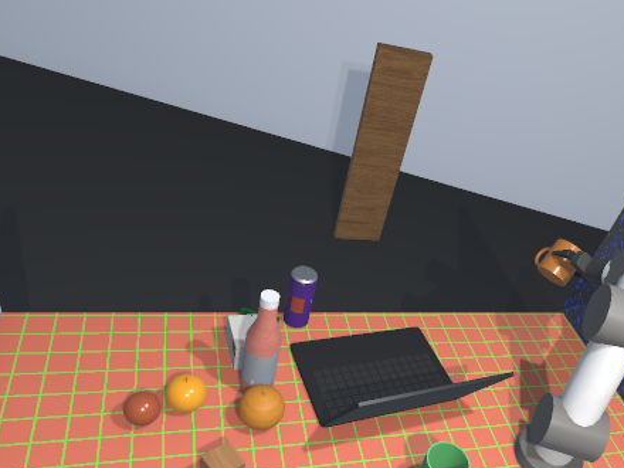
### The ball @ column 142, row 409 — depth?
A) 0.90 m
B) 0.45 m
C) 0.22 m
A) 0.90 m

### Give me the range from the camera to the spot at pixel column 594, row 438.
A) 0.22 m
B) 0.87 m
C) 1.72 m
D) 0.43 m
B) 0.87 m

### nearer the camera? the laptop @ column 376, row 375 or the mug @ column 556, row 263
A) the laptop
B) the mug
A) the laptop

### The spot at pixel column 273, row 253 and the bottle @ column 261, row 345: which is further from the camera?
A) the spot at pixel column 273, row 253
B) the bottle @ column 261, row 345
A) the spot at pixel column 273, row 253

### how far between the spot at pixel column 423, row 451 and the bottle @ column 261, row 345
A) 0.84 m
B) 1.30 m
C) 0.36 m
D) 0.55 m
C) 0.36 m

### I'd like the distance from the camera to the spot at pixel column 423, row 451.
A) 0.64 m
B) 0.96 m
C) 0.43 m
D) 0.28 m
B) 0.96 m

